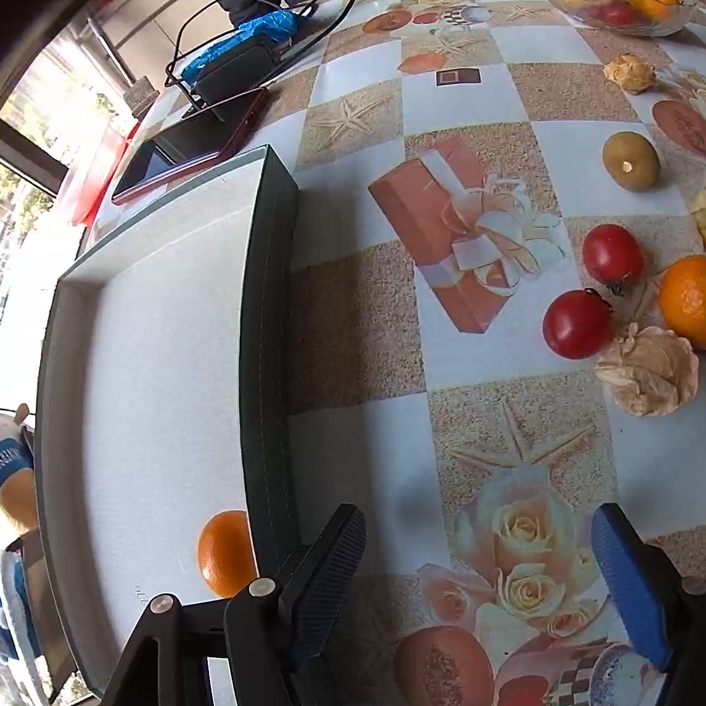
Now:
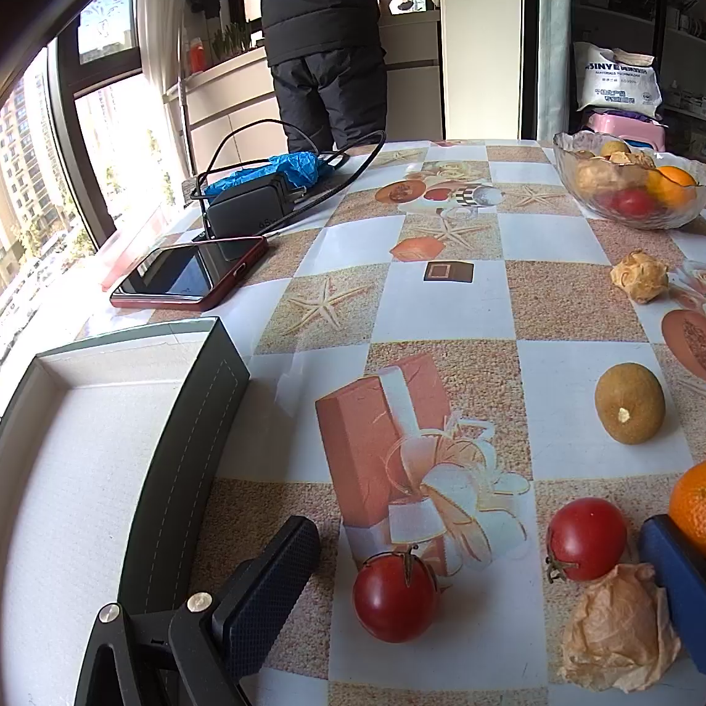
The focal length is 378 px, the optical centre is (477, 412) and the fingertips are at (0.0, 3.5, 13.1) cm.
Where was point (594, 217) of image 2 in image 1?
[582, 26]
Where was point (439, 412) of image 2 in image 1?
[478, 176]
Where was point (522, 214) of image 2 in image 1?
[513, 27]
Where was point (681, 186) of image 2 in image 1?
[663, 4]
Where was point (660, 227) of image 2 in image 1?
[646, 35]
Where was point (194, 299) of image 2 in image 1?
[212, 155]
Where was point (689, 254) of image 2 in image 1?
[675, 59]
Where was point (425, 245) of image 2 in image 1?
[429, 60]
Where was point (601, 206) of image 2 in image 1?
[588, 18]
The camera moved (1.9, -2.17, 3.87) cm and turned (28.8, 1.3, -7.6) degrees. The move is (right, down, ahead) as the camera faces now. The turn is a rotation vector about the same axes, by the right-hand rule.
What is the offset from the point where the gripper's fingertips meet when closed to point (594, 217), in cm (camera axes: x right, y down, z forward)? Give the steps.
Match in image 1: (582, 26)
Lens distortion: too large to triangulate
Depth ~ 23.8 cm
Right of the camera ~ 8.5 cm
Down from the camera ~ -14.1 cm
Offset = (right, down, depth) - fingertips = (8.5, -14.1, 23.8) - (0.0, 3.5, 13.1) = (8.5, -17.6, 10.7) cm
If I closed now, would that point be between the fingertips? no
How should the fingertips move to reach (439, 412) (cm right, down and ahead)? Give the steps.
Match in image 1: (478, 176)
Lens distortion: too large to triangulate
Depth ~ 13.7 cm
Right of the camera = (x - centre x) * depth / focal length = (439 - 477) * 13.7 / 378 = -1.4 cm
Down from the camera = (y - centre y) * depth / focal length = (412 - 412) * 13.7 / 378 = 0.0 cm
Offset = (right, down, depth) - fingertips = (-1.4, 0.0, 13.7) - (0.0, 3.5, 13.1) = (-1.4, -3.5, 0.6) cm
If I closed now, would that point be between the fingertips? no
